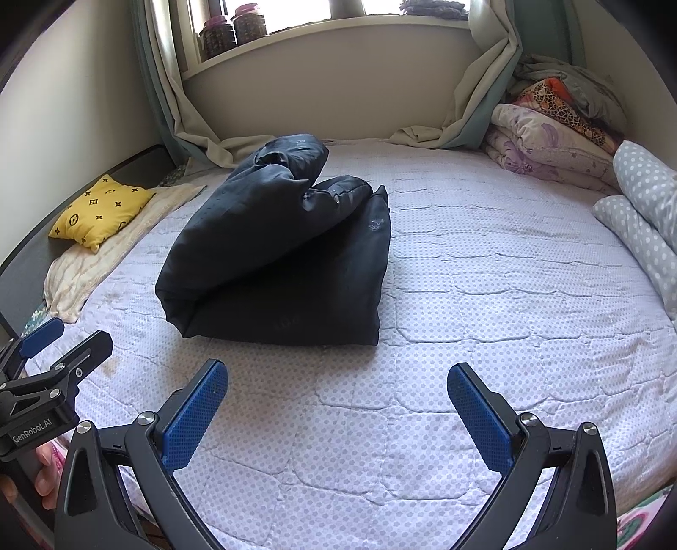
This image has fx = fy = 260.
The surface at <213, 492> appears at a camera distance of 130mm.
The picture puts the surface at <250, 279> at a depth of 242mm.
In camera coordinates, the surface at <360, 288> has a depth of 216mm.
